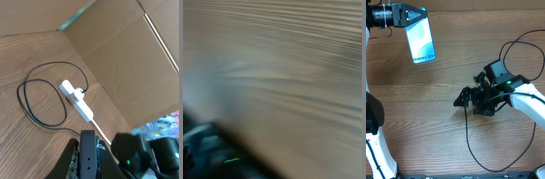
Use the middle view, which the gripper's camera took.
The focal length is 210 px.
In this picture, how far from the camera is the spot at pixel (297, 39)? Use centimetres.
17.5cm or so.

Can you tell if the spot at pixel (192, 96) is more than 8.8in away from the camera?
Yes

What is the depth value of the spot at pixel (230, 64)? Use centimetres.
Roughly 27.7cm.

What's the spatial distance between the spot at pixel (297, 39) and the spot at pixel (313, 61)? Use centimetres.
About 2.2cm, straight-line.

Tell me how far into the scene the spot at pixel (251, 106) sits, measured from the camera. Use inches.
Approximately 11.3in.

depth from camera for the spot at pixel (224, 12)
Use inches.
About 9.2in.

